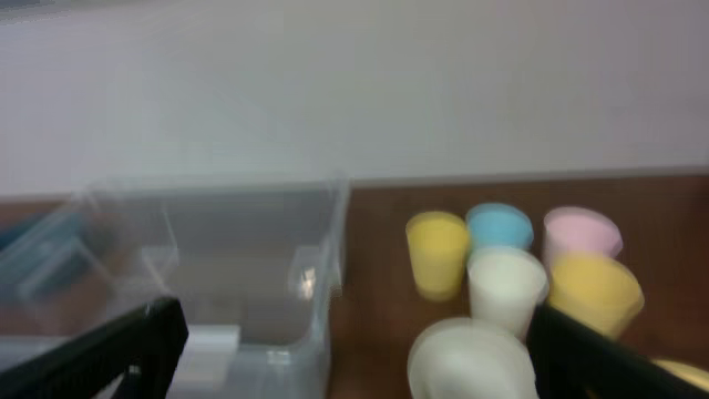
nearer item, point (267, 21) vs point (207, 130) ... Point (267, 21).
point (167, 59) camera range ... 58.6 centimetres.
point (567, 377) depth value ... 8.0 centimetres.
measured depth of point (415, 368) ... 36.8 centimetres.
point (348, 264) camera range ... 52.5 centimetres.
